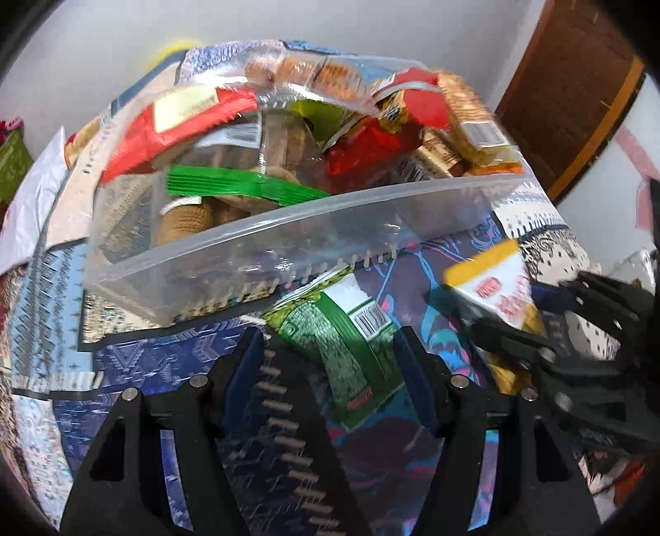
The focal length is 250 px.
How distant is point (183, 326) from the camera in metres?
0.130

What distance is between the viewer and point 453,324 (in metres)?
0.140

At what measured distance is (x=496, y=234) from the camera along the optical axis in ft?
0.621

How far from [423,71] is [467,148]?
5.2 cm

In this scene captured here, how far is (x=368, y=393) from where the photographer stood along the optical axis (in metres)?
0.109

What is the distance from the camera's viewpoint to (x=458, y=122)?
119 mm

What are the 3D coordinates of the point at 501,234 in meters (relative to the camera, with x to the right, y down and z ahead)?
(0.154, -0.028, 0.190)

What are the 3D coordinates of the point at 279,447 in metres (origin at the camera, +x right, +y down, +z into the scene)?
(-0.025, 0.088, 0.099)

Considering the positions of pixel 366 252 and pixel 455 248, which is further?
pixel 455 248

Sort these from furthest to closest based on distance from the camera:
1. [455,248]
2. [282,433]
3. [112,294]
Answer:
[455,248]
[282,433]
[112,294]

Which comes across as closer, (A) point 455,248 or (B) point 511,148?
(B) point 511,148

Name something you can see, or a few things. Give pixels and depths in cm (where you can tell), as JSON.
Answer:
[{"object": "green packet", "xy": [334, 334], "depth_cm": 11.3}, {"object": "brown door", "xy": [565, 91]}]

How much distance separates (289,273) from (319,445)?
3.63 inches

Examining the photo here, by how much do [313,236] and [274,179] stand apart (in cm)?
3.2

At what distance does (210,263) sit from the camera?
0.094 meters

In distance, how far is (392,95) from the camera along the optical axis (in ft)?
0.287

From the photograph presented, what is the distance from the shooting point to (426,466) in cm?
9.5

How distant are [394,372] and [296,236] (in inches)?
3.14
